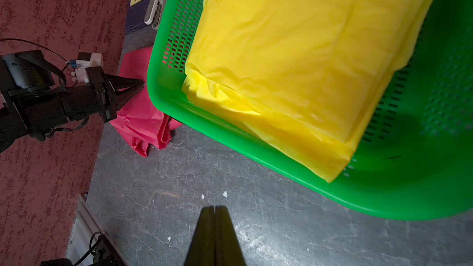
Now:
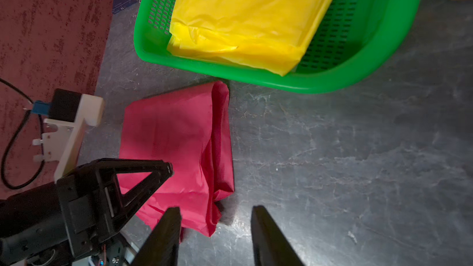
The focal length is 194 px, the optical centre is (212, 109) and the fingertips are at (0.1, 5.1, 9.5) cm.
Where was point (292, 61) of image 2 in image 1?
[339, 161]
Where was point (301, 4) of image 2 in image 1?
[349, 86]
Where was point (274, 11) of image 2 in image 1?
[313, 88]
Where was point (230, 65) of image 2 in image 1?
[257, 140]
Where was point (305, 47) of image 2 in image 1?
[356, 144]
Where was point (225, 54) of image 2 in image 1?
[251, 120]
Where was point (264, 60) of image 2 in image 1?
[301, 148]
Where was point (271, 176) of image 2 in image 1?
[300, 256]
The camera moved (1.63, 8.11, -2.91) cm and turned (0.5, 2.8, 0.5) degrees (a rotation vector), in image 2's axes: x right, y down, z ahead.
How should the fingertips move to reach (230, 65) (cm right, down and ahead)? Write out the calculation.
In image 1: (257, 140)
Lens distortion: small
With the camera's turn undone = (257, 140) rotated by (-0.5, -2.8, -0.5) degrees = (247, 141)
Parallax in y = 141 - 65 = 76 px
Pixels from centre = 141 - 109 = 32 px
Depth = (focal length * move down - pixels from centre * move ahead) / parallax = (194 * 8.11 - 32 * (-2.91)) / 76 = (1573.34 - (-93.12)) / 76 = 1666.46 / 76 = 21.9 cm
Right of the camera ≈ 2.1 cm
Down from the camera ≈ -4.6 cm
From the fingertips = (right, down, depth) - fingertips = (2.1, -4.6, 21.9) - (0.1, 5.1, 9.5) = (2.0, -9.7, 12.4) cm
Between the fingers? no
